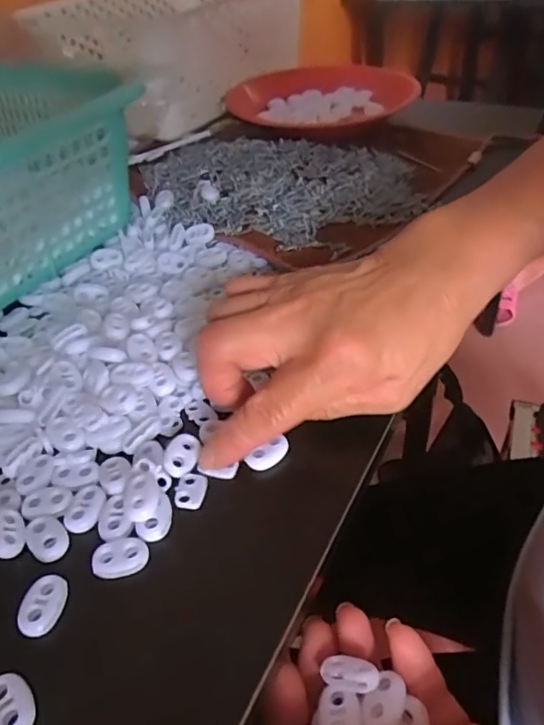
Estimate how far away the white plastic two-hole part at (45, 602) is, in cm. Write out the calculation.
Edges: (57, 575), (26, 637)
Physical size: about 2.7 cm
Size in the image = sqrt((57 - 26)^2 + (637 - 575)^2) = 69 px
Focal length: about 550 px
Depth = focal length * physical size / size in the image = 550 * 2.7 / 69 = 21.5 cm
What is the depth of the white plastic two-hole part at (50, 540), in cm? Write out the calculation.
Edges: (47, 516), (47, 563)
Physical size: about 2.0 cm
Size in the image = 563 - 516 = 47 px
Depth = focal length * physical size / size in the image = 550 * 2.0 / 47 = 23.4 cm
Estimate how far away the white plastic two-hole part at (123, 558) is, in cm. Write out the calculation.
Edges: (91, 566), (149, 550)
Physical size: about 2.5 cm
Size in the image = sqrt((149 - 91)^2 + (566 - 550)^2) = 60 px
Depth = focal length * physical size / size in the image = 550 * 2.5 / 60 = 22.9 cm
